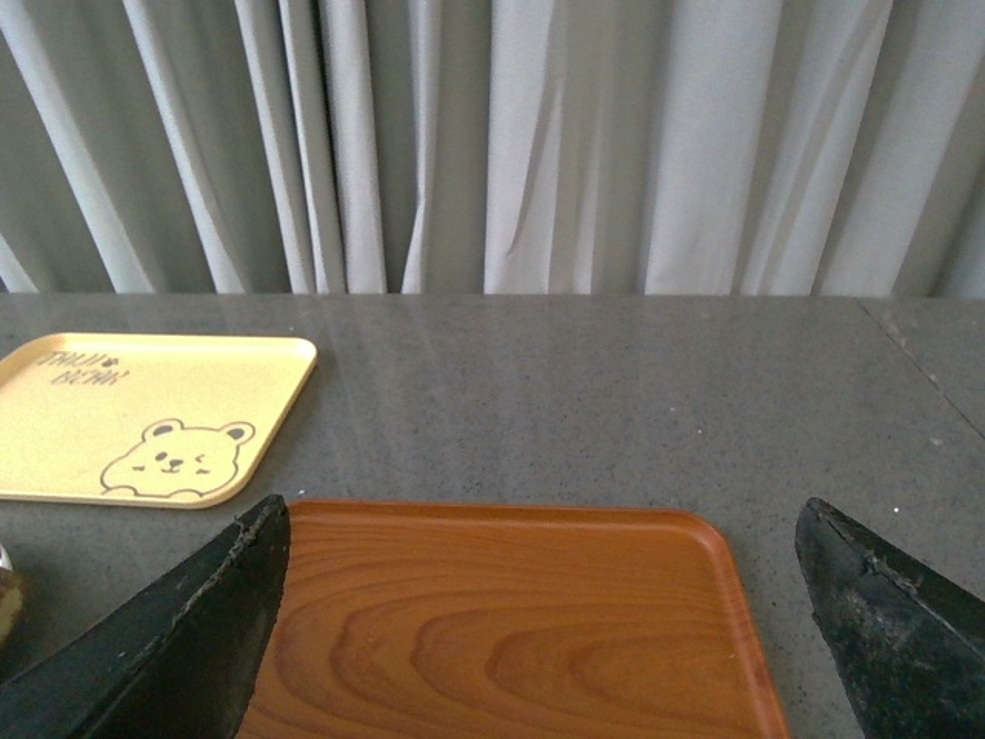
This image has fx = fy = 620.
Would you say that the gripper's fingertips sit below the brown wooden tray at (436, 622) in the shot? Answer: No.
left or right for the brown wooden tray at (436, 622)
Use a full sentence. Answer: The lateral correction needed for the brown wooden tray at (436, 622) is to the left.
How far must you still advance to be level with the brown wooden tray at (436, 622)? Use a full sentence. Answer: The forward distance from the fingertips along the gripper's pointing direction to the brown wooden tray at (436, 622) is 15.6 cm.
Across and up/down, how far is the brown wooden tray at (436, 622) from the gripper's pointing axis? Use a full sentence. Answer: In the gripper frame, pointing the fingers straight at the brown wooden tray at (436, 622) calls for a shift of 4.1 cm to the left and 22.7 cm down.
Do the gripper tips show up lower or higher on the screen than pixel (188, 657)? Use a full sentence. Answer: In the camera image, the gripper tips appear higher than pixel (188, 657).
